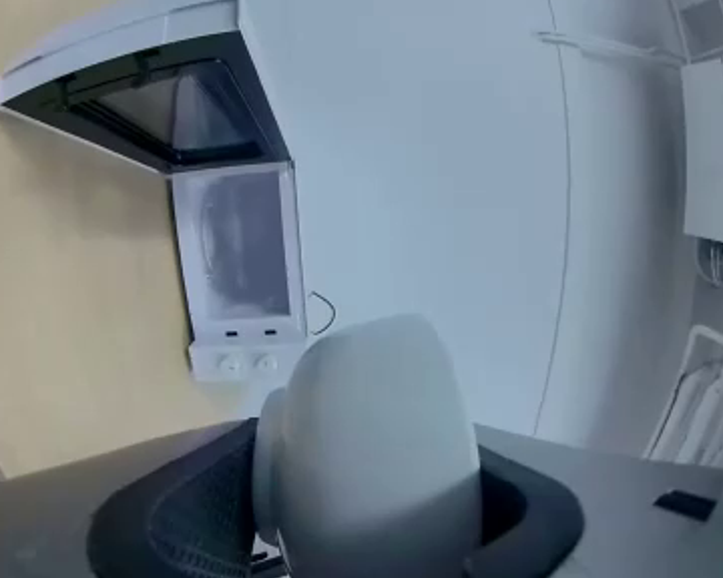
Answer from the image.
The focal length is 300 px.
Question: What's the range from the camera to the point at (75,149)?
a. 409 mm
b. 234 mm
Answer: b. 234 mm

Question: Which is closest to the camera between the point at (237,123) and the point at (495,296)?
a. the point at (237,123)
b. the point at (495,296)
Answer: a. the point at (237,123)

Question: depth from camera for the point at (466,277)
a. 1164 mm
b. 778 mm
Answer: a. 1164 mm

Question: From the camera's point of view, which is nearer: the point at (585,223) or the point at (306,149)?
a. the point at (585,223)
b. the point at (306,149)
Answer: b. the point at (306,149)

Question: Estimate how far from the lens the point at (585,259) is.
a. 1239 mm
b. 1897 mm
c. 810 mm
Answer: a. 1239 mm

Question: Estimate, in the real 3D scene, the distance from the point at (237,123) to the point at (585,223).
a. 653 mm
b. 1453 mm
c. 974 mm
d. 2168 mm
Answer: b. 1453 mm

